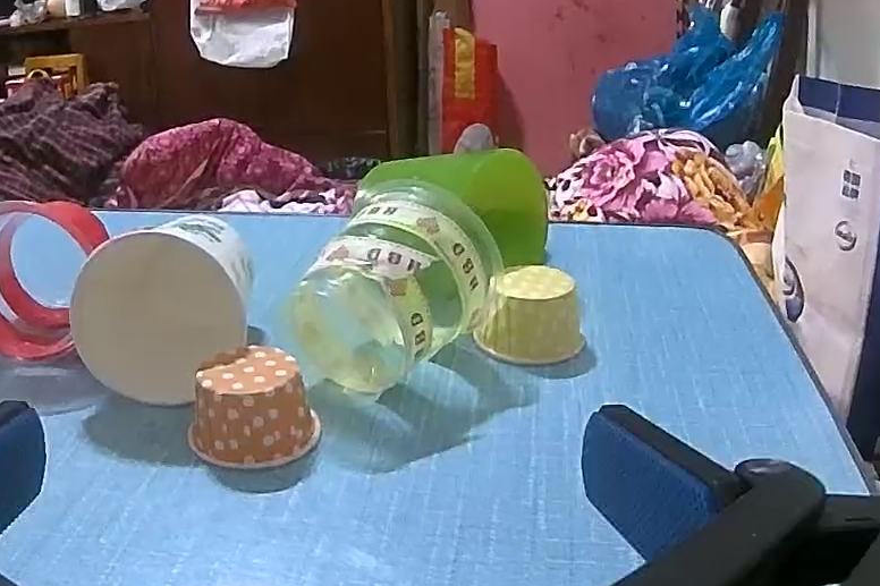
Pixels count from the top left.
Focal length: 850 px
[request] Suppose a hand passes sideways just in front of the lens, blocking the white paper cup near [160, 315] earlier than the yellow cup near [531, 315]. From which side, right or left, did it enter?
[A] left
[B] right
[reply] [A] left
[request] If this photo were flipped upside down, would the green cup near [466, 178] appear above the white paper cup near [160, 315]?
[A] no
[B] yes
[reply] [A] no
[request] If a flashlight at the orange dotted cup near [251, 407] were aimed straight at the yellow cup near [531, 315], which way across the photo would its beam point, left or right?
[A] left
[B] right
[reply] [B] right
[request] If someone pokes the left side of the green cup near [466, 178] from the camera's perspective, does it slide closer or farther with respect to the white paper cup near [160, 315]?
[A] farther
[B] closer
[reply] [A] farther
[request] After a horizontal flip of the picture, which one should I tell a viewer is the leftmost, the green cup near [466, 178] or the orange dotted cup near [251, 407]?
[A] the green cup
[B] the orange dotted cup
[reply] [A] the green cup
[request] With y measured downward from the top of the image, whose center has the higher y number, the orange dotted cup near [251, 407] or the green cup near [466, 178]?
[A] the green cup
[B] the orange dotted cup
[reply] [B] the orange dotted cup
